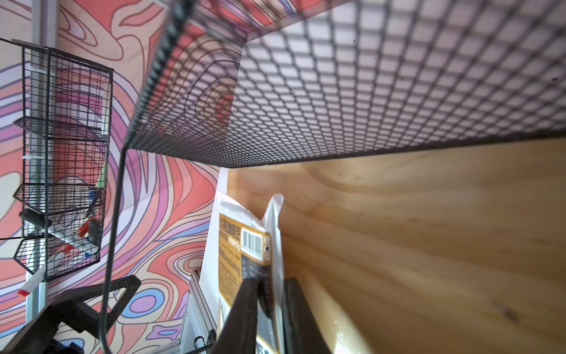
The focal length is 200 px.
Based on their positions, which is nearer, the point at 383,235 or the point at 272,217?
the point at 383,235

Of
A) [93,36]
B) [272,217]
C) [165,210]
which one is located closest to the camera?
[272,217]

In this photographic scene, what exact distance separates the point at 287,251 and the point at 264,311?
1.53 inches

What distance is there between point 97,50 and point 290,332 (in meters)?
0.606

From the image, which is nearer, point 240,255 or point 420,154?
point 420,154

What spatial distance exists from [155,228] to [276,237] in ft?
2.036

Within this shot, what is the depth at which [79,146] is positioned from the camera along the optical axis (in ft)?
1.418

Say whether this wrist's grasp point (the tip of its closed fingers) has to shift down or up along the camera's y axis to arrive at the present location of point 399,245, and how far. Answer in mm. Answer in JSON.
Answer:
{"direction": "up", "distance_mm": 26}

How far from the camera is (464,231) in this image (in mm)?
62

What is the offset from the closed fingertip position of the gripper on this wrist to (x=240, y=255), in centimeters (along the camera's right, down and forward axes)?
(-2.1, -0.7, 2.2)

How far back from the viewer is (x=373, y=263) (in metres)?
0.083

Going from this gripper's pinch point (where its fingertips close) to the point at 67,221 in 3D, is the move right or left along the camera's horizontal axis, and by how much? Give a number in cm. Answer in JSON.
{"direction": "left", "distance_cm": 37.3}

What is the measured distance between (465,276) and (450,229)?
13 millimetres

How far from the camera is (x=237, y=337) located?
61 millimetres

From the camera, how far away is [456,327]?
62 mm

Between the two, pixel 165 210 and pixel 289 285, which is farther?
pixel 165 210

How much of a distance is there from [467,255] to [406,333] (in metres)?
0.034

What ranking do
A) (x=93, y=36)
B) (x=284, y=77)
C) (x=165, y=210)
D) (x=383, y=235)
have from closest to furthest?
1. (x=284, y=77)
2. (x=383, y=235)
3. (x=93, y=36)
4. (x=165, y=210)

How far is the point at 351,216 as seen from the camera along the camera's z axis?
9.2 centimetres

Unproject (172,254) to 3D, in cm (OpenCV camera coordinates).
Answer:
(-33.6, 23.7, 64.8)

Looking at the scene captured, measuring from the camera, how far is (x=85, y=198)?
1.435ft

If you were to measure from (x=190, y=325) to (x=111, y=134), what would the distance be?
2.027 feet

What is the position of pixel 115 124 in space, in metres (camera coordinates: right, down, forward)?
(-0.384, -0.117, 0.477)

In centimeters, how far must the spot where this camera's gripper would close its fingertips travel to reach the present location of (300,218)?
3.9

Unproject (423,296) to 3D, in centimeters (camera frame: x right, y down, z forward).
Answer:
(5.2, 3.9, 6.9)

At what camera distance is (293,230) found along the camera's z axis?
0.122 m

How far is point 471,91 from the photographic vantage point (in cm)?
5.0
